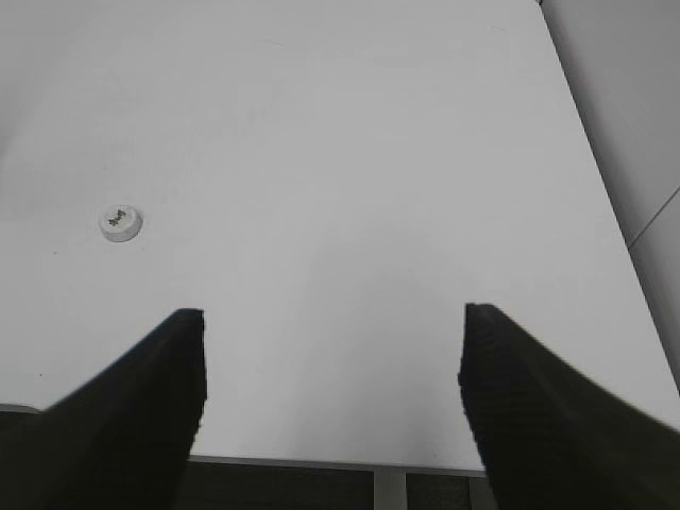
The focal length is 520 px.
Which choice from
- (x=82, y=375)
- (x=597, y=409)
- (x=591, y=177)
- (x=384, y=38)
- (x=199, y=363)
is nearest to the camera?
(x=597, y=409)

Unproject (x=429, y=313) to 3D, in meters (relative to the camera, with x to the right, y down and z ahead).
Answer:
(0.067, 0.061, 0.401)

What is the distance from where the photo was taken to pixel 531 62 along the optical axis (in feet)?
1.994

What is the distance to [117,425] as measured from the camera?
0.075m

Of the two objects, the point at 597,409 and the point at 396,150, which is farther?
the point at 396,150

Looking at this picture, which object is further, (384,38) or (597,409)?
(384,38)

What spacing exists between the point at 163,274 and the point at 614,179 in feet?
1.422

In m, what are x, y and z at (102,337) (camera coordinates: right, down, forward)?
(-0.171, 0.073, 0.373)

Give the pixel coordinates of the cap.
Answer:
[122,222]

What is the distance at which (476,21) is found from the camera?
2.134 ft

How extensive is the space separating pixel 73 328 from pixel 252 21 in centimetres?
40.8

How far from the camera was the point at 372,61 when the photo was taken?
1.928 feet

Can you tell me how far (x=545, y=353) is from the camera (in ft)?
0.311

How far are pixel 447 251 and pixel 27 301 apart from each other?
0.326 meters

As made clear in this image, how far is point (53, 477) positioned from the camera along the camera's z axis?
61 mm

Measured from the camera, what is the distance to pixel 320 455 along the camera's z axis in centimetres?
33.6

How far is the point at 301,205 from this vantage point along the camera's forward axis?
45.7cm

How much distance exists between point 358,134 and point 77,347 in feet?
1.008
